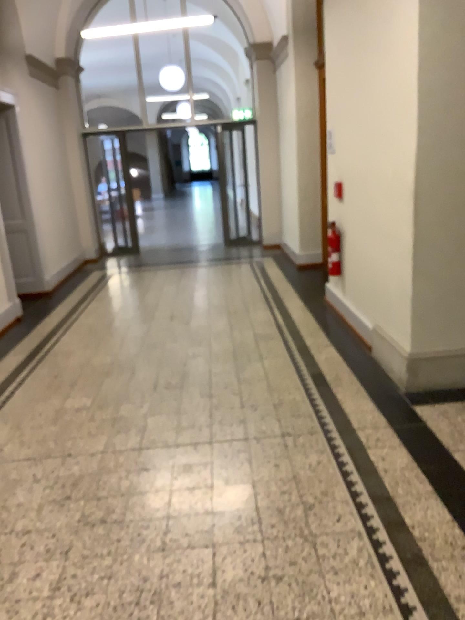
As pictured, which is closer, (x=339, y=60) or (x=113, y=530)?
(x=113, y=530)

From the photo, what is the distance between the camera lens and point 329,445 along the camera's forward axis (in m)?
2.80

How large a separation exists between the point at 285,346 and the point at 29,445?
2163 millimetres

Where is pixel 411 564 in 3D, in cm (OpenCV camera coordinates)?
(68, 98, 196)

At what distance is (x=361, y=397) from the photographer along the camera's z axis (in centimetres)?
333

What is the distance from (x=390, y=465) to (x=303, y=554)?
77 centimetres

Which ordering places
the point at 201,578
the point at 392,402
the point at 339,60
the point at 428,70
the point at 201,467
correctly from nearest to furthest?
1. the point at 201,578
2. the point at 201,467
3. the point at 428,70
4. the point at 392,402
5. the point at 339,60

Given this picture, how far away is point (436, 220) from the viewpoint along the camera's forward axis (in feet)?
10.2

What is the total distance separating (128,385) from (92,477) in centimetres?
118

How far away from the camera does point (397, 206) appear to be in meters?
3.30

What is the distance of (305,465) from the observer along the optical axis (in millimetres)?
2641

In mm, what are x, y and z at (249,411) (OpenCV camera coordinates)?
(113, 680, 3260)

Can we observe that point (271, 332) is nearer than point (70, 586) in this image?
No

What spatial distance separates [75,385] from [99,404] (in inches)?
17.7

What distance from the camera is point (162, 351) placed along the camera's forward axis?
4461 mm

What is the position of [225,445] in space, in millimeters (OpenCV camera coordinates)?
(-34, 787, 2875)

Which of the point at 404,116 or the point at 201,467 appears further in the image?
the point at 404,116

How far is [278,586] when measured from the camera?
6.22 feet

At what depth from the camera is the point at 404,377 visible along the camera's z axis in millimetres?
3354

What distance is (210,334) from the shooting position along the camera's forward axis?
4824 mm

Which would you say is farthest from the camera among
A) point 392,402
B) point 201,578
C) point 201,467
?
point 392,402

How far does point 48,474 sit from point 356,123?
129 inches

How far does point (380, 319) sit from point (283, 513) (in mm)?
1905
